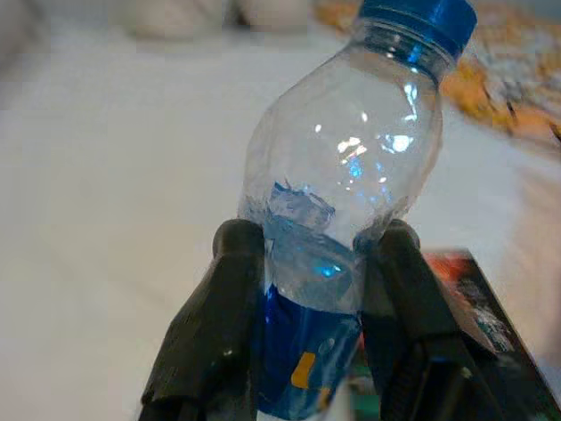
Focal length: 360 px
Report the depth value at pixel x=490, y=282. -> Along the camera's viewing axis, pixel x=490, y=282 is 336 mm out.
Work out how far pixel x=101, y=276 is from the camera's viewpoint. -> The camera sees pixel x=101, y=276 at a depth of 337 mm.
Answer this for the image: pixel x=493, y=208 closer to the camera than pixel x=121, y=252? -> no
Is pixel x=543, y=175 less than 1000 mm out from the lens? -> yes
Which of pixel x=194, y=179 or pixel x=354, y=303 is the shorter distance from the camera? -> Comparing pixel x=194, y=179 and pixel x=354, y=303, the smaller distance from the camera belongs to pixel x=354, y=303.
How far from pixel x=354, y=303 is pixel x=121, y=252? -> As the crow flies, pixel x=121, y=252 to pixel x=354, y=303 is 324 mm.
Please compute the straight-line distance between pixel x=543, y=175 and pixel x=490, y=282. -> From pixel x=543, y=175 to pixel x=490, y=282 it is 256 mm.
